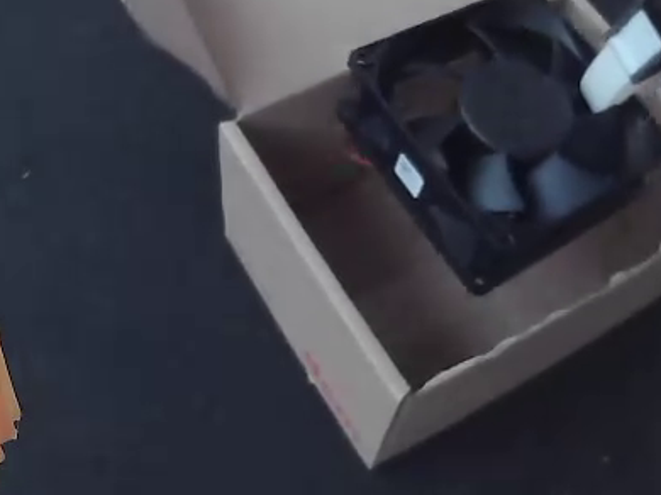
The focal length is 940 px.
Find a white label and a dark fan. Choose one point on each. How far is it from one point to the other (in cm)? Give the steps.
White label: at (407, 173), depth ≈ 32.3 cm
Dark fan: at (472, 114), depth ≈ 31.5 cm
Gap in the image plane ≈ 2.9 cm
Depth gap = 32.3 - 31.5 = 0.8 cm
Straight-line distance = sqrt(gap in the image plane^2 + depth gap^2) = sqrt(2.9^2 + 0.8^2) = 3.0 cm
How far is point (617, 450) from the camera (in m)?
0.391
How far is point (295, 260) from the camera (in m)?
0.336
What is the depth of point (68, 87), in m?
0.460
